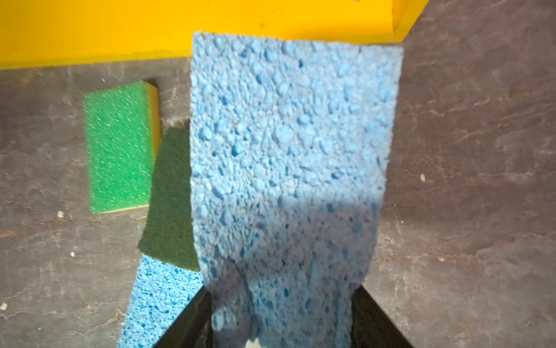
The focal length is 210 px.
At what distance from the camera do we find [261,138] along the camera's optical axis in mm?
71

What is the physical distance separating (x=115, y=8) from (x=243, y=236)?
29.0cm

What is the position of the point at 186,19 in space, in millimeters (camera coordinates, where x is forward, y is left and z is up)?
(213, 93, 146)

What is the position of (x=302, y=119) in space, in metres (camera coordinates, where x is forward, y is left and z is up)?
(0.070, -0.008, 0.017)

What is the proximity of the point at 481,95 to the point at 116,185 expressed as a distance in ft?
1.112

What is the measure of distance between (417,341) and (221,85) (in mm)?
233

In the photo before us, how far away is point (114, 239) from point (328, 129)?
0.831 feet

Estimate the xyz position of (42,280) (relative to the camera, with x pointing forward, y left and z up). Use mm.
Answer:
(230, 253, -108)

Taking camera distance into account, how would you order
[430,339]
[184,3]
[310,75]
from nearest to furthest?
1. [310,75]
2. [430,339]
3. [184,3]

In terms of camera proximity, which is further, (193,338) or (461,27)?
(461,27)

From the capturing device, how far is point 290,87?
68 mm

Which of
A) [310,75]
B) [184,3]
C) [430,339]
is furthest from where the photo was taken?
[184,3]

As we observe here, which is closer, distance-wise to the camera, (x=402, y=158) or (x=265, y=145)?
(x=265, y=145)

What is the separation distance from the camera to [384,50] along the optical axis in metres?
0.064

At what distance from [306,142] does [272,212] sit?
2.5 centimetres

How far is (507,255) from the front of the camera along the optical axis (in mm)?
171

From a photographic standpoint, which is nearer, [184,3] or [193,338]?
[193,338]

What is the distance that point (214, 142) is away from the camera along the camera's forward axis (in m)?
0.073

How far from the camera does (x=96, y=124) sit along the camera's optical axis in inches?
8.27

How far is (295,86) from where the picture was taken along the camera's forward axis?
6.8cm

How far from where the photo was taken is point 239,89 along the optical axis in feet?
0.229

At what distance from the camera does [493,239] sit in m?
0.173

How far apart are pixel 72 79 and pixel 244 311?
31.6 centimetres
